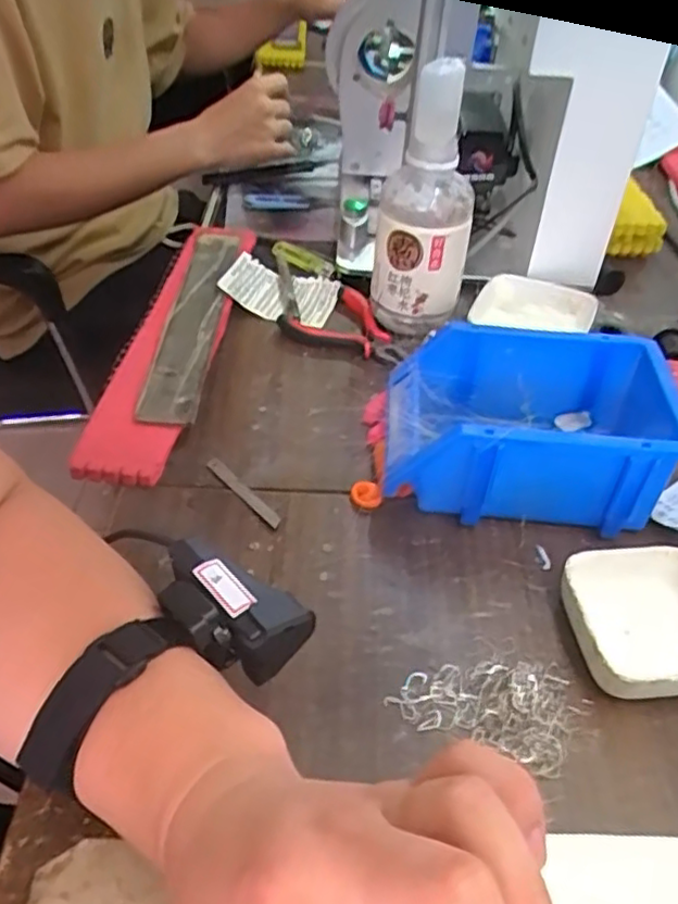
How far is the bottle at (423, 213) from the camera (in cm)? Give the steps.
Edge pixels: (446, 57), (410, 336)
Actual size ≈ 22.4 cm
Size in the image = √((446 − 410)² + (336 − 57)²) = 281 px
Focal length ≈ 710 px
Depth = focal length × actual size ÷ size in the image = 710 × 22.4 ÷ 281 = 56.6 cm
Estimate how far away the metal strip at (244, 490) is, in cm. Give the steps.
Edge pixels: (208, 460), (279, 526)
Actual size ≈ 6.4 cm
Size in the image = √((279 − 208)² + (526 − 460)²) = 97 px
Depth = focal length × actual size ÷ size in the image = 710 × 6.4 ÷ 97 = 46.8 cm
